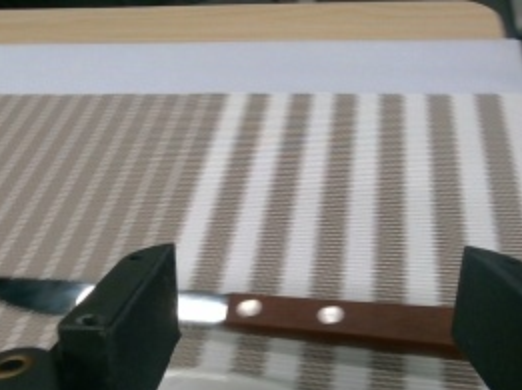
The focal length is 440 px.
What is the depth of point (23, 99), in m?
0.251
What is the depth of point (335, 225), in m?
0.176
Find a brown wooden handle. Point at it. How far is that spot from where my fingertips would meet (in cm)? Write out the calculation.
Where the fingertips would meet: pixel (307, 265), depth ≈ 11.2 cm
Brown wooden handle: pixel (393, 327), depth ≈ 12.9 cm
Forward = object depth - fingertip depth = 12.9 - 11.2 = 1.7 cm
Right of the fingertips ≈ 2.7 cm
Down from the fingertips ≈ 1.9 cm
Straight-line distance = sqrt(forward^2 + right^2 + down^2) = sqrt(1.7^2 + 2.7^2 + 1.9^2) = 3.7 cm
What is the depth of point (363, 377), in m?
0.139
